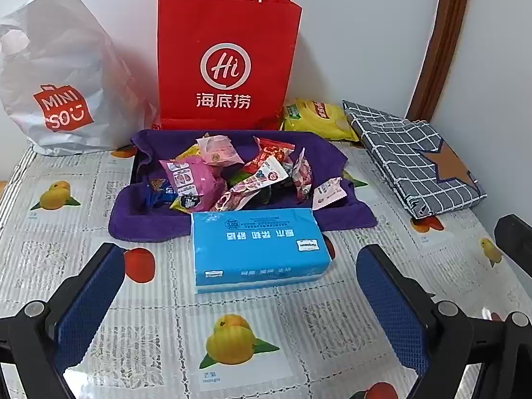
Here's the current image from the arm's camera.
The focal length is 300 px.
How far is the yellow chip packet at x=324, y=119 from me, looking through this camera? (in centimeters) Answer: Around 60.2 cm
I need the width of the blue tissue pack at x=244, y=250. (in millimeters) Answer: Around 91 mm
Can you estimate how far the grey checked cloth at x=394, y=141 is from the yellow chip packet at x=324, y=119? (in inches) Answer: Around 7.1 in
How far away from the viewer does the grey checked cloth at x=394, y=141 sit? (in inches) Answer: Around 24.1 in
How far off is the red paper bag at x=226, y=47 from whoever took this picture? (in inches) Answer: Around 17.7 in
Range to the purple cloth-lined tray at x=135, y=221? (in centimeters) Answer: Around 35.1 cm
